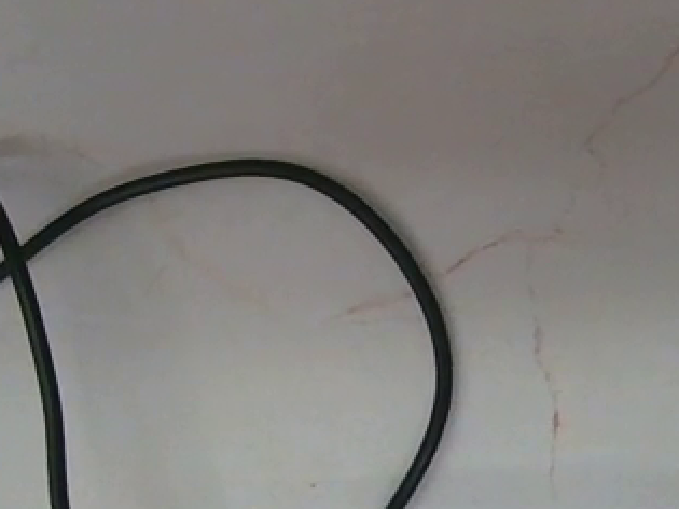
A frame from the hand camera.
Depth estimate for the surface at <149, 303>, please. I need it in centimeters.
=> 17.6 cm
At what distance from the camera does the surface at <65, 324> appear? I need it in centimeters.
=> 18.3 cm
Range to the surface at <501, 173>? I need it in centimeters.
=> 14.9 cm
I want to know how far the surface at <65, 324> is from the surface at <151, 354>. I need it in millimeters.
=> 20 mm
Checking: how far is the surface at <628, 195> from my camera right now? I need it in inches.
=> 5.6 in
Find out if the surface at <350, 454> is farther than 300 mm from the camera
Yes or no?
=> No
